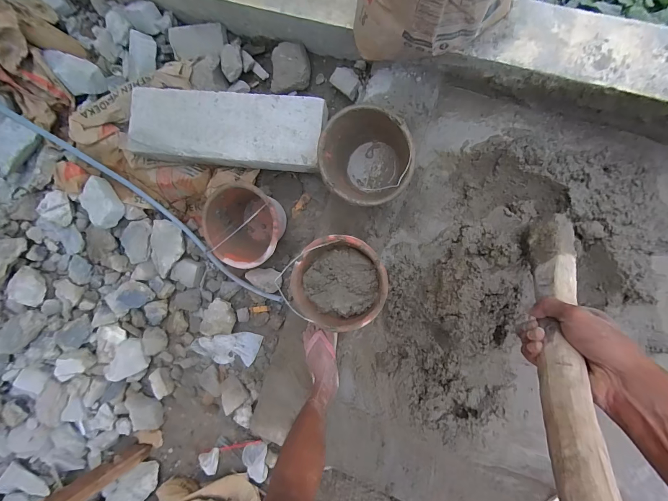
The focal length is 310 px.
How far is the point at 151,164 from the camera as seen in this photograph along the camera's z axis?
102.0cm

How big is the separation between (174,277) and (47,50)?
0.836 m

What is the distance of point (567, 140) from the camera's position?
0.851 meters

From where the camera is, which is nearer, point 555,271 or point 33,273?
point 555,271

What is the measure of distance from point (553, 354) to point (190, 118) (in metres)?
1.007

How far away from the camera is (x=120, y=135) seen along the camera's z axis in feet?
3.440

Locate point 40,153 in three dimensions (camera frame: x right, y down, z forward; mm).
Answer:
(-960, -316, 1018)

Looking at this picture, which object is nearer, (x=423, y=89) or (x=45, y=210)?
(x=423, y=89)

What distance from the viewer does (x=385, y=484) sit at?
0.917 metres

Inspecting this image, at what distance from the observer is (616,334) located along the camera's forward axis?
276 millimetres

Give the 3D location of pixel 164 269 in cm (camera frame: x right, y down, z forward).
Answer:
(-55.3, 6.1, 101.1)

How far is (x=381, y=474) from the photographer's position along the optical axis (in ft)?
3.009

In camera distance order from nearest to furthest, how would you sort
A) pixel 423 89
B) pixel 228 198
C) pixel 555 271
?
pixel 555 271
pixel 423 89
pixel 228 198

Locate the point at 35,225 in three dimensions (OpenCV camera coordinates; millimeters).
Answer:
(-1003, -85, 1046)

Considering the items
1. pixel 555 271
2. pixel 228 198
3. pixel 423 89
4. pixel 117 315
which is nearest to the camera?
pixel 555 271

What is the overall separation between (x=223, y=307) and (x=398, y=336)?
55.6 centimetres

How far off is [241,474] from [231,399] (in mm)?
287

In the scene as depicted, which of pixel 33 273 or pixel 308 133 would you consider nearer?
pixel 308 133

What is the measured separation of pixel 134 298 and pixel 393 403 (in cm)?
89.1

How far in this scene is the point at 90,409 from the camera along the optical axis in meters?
1.066

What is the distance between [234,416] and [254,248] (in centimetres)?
55.7

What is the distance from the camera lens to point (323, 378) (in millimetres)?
845

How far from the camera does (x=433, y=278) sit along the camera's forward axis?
1.829 feet
